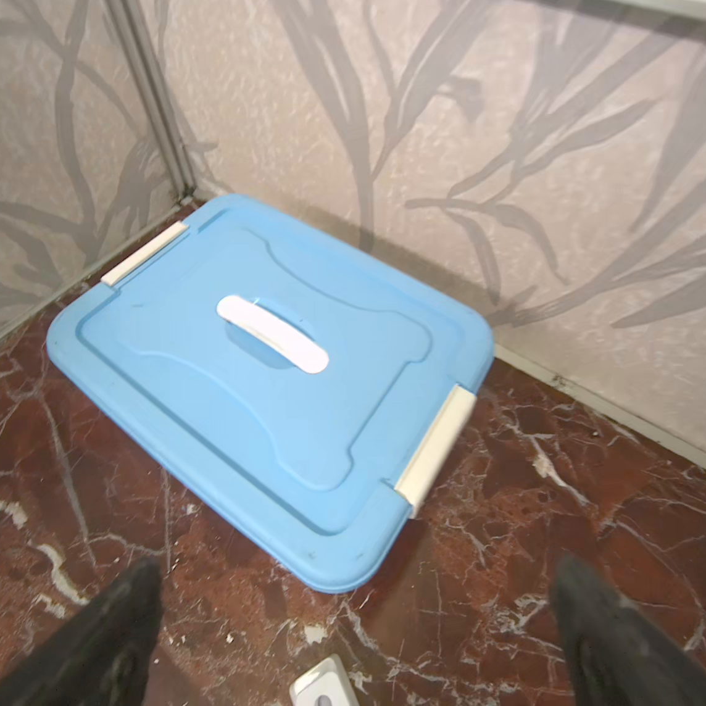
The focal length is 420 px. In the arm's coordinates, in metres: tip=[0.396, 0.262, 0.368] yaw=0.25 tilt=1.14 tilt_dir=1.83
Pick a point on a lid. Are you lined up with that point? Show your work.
Lid: pixel (278, 362)
Where the gripper would land if lowered vertically: (353, 666)
Error right in the image ≈ -0.059 m
Error up in the image ≈ 0.179 m
Image right, in the arm's axes = (cos(yaw), sin(yaw)) = (cos(0.25), sin(0.25)) = (0.969, 0.247)
Image up, in the arm's axes = (-sin(yaw), cos(yaw)) = (-0.247, 0.969)
Move = error right * image right + error up * image up = -0.059 * (0.969, 0.247) + 0.179 * (-0.247, 0.969) = (-0.101, 0.159) m
Target = tip + move = (0.396, 0.262) + (-0.101, 0.159) = (0.295, 0.421) m
Distance to move = sqrt((-0.101)^2 + 0.159^2) = 0.188 m
Lined up (within 0.02 m)? 0.188 >= 0.02, so no
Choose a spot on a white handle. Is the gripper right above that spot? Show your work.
White handle: pixel (237, 311)
Where the gripper would land if lowered vertically: (353, 666)
Error right in the image ≈ -0.099 m
Error up in the image ≈ 0.228 m
Image right, in the arm's axes = (cos(yaw), sin(yaw)) = (cos(0.25), sin(0.25)) = (0.969, 0.247)
Image up, in the arm's axes = (-sin(yaw), cos(yaw)) = (-0.247, 0.969)
Move = error right * image right + error up * image up = -0.099 * (0.969, 0.247) + 0.228 * (-0.247, 0.969) = (-0.152, 0.196) m
Target = tip + move = (0.396, 0.262) + (-0.152, 0.196) = (0.244, 0.458) m
Distance to move = sqrt((-0.152)^2 + 0.196^2) = 0.248 m
Lined up (within 0.02 m)? 0.248 >= 0.02, so no
